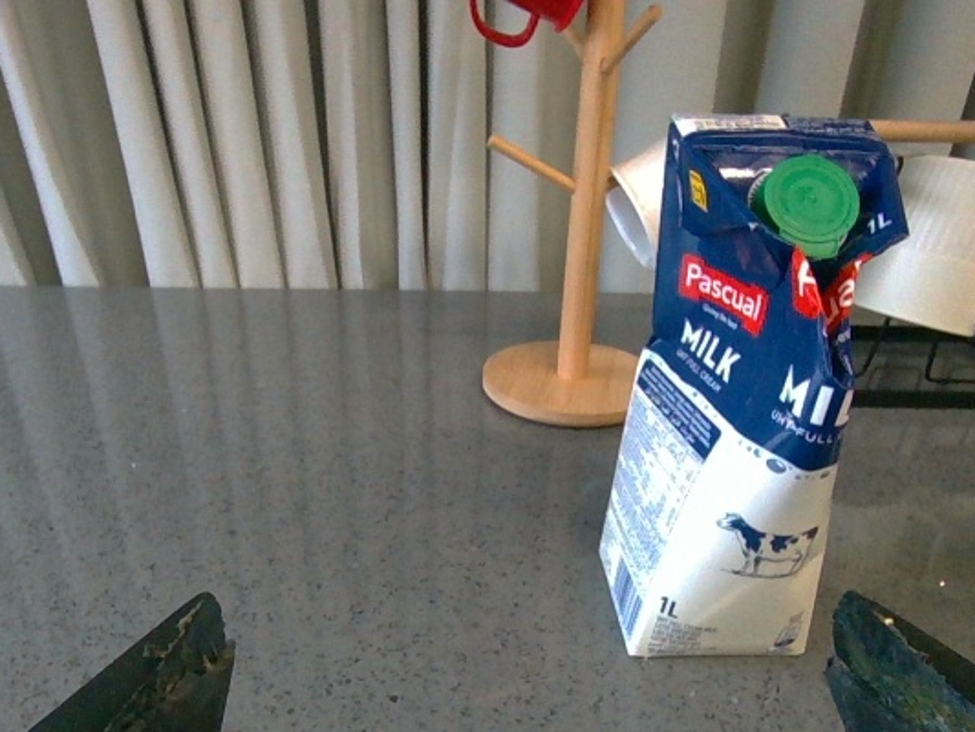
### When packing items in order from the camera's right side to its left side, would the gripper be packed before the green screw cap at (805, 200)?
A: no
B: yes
A

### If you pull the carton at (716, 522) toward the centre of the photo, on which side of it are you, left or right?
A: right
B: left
B

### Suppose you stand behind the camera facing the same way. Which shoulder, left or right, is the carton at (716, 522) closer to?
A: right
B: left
A

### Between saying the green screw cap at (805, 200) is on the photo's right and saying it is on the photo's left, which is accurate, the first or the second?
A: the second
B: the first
B

